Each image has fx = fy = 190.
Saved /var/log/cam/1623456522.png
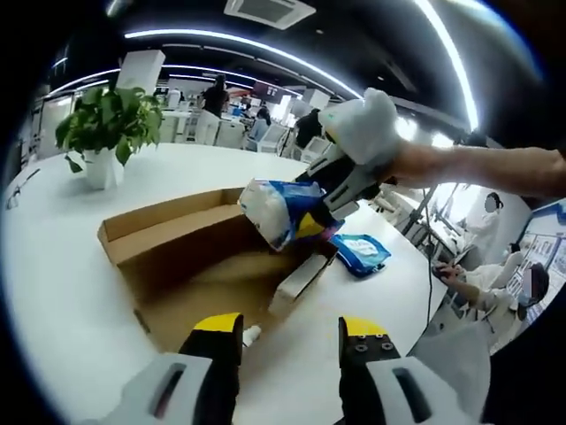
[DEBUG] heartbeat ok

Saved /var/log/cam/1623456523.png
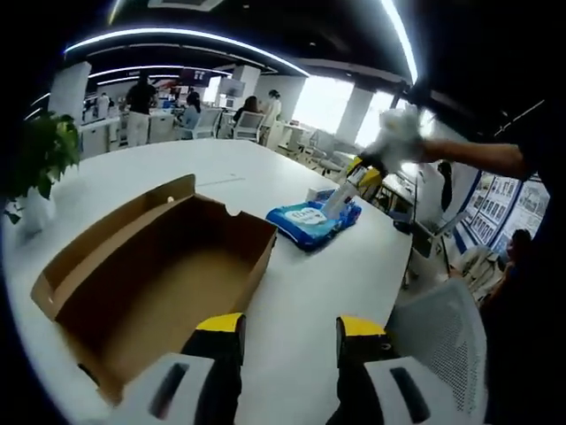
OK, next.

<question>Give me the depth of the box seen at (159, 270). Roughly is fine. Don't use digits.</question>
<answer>two hundred twenty-nine millimetres</answer>
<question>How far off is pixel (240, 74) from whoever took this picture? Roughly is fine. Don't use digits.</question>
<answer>three thousand seven hundred sixty-five millimetres</answer>
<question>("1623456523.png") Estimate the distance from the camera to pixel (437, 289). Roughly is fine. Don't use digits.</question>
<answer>two hundred sixty-five millimetres</answer>
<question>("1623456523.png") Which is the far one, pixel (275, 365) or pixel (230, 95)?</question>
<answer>pixel (230, 95)</answer>
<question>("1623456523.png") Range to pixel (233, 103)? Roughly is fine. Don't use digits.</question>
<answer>two thousand eight hundred seventy-three millimetres</answer>
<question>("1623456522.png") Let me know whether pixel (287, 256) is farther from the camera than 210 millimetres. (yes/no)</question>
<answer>yes</answer>
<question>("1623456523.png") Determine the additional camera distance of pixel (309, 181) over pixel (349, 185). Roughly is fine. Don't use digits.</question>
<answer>four hundred thirty-three millimetres</answer>
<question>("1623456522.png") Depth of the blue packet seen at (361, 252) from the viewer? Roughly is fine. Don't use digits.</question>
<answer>four hundred seventeen millimetres</answer>
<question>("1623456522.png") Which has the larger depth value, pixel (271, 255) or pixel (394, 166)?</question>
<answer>pixel (271, 255)</answer>
